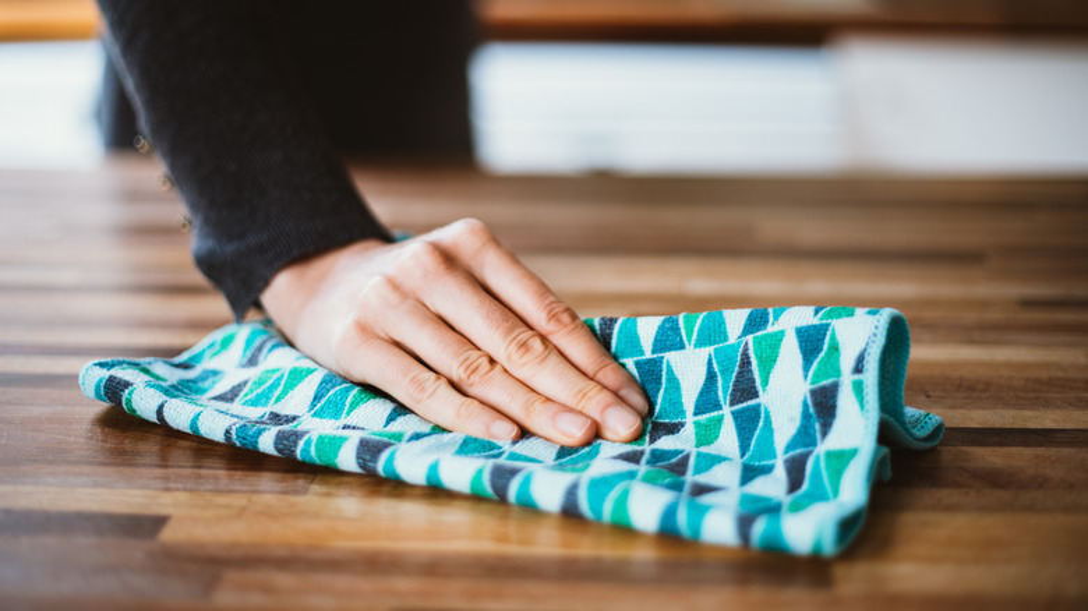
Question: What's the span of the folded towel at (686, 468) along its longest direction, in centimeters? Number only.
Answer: 36.0

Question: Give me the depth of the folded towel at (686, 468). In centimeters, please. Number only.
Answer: 60.0

